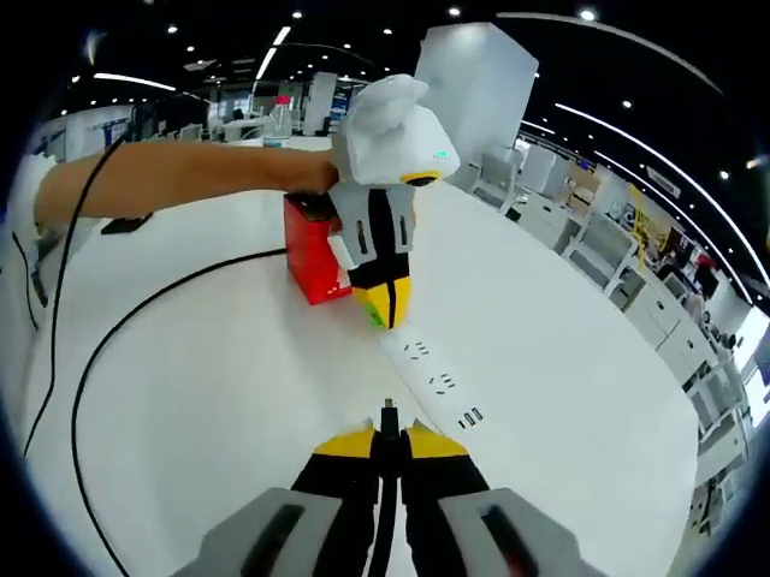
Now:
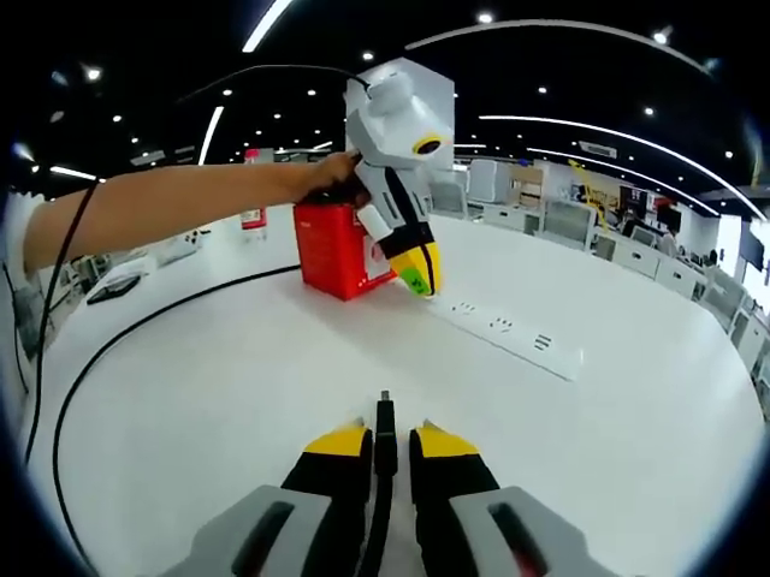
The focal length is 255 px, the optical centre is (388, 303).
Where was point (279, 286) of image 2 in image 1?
[267, 271]
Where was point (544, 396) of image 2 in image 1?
hidden
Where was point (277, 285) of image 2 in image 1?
[266, 269]
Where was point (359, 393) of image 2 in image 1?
[281, 416]
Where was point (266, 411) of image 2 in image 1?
[214, 408]
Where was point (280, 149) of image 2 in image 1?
[345, 77]
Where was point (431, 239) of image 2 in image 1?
[405, 274]
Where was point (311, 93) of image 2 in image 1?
[386, 31]
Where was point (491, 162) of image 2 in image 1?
[551, 154]
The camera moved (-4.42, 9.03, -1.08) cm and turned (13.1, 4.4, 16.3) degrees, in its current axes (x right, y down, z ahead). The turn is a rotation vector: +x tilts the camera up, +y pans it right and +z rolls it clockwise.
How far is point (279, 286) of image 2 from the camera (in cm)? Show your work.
In image 1: (267, 271)
Lens distortion: too large to triangulate
Depth by eye ≈ 30.0 cm
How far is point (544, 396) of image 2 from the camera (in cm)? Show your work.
In image 1: hidden, so can't triangulate
Depth by eye ≈ 14.1 cm
